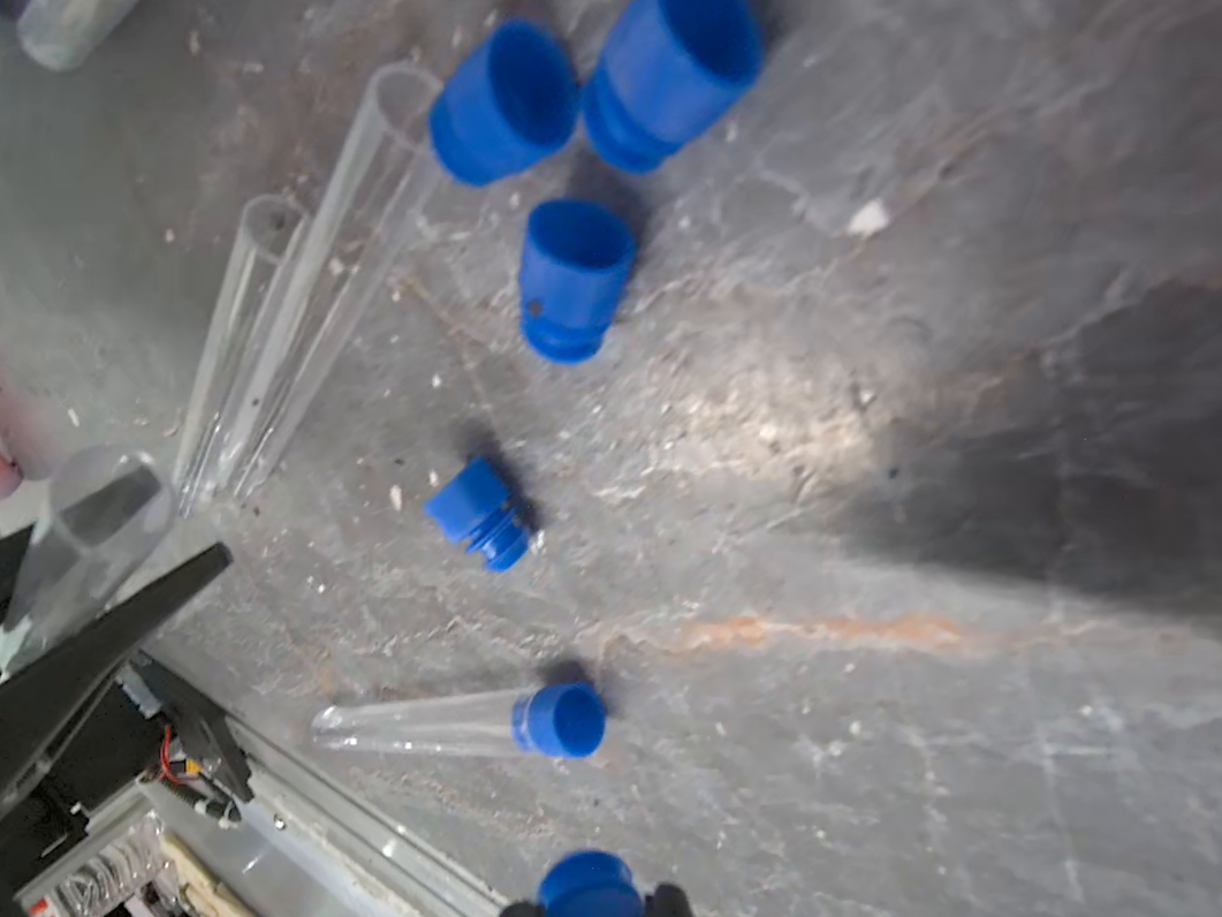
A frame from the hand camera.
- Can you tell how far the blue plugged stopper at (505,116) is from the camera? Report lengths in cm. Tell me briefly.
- The range from the camera to the blue plugged stopper at (505,116) is 10.0 cm.
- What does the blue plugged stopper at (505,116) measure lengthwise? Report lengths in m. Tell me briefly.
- At its longest, the blue plugged stopper at (505,116) measures roughly 0.022 m.
